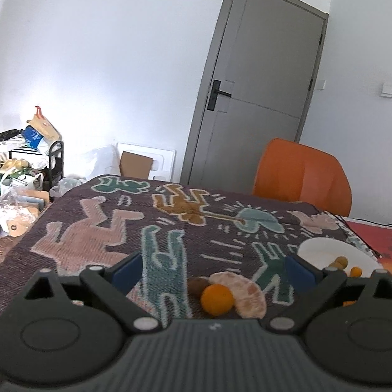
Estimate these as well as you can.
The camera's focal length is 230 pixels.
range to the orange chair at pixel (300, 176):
35.0 inches
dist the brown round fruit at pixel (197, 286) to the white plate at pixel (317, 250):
9.4 inches
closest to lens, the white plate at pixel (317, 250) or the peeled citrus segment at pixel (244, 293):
the peeled citrus segment
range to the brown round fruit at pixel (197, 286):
10.8 inches
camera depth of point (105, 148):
61.9 inches
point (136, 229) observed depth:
14.6 inches
